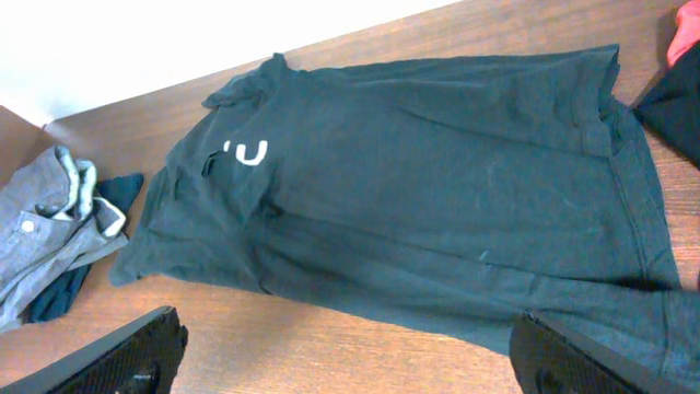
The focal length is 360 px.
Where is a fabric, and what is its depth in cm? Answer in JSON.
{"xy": [445, 206], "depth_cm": 40.2}
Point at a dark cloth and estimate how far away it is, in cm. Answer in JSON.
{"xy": [120, 189], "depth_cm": 64.0}
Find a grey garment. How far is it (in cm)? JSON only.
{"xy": [55, 241], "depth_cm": 52.5}
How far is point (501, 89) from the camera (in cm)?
43.7
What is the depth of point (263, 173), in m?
0.52
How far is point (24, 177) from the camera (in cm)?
60.9
